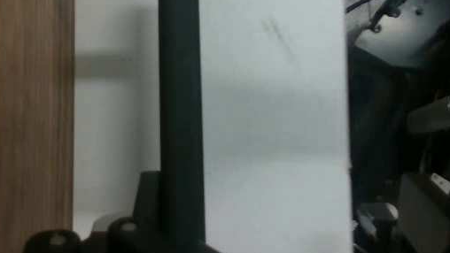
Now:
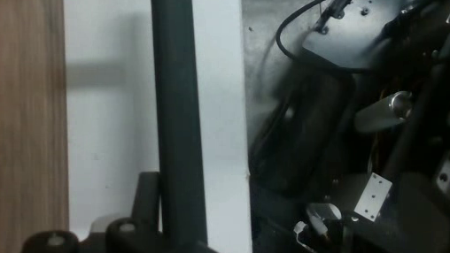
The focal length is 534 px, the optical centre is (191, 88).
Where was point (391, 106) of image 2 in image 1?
[449, 107]
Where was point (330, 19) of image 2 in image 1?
[384, 17]
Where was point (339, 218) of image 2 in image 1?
[396, 217]
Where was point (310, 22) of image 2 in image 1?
[359, 20]
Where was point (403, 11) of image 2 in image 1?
out of view
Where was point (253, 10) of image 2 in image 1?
hidden
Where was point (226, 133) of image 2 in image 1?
[327, 122]
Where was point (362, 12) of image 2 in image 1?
[417, 12]
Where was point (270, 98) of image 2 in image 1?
hidden
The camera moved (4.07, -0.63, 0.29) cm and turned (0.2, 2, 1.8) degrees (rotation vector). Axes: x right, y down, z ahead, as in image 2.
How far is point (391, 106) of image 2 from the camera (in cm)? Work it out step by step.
Match in image 1: (449, 107)
Lens distortion: small
Corrected for the turn = (449, 107) rotated by (-0.2, -2, -1.8) degrees = (427, 101)
Parallax in x = 427 - 391 = 36 px
Pixels from centre = 427 - 191 = 236 px
Depth = (focal length · move right - pixels from centre · move ahead) / parallax = (534 · 4.07 - 236 · 0.29) / 36 = (2173.38 - 68.44) / 36 = 2104.94 / 36 = 58.5 cm
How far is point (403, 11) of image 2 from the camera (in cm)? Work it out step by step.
Match in image 1: out of view, so can't triangulate
Depth ≈ 71.2 cm
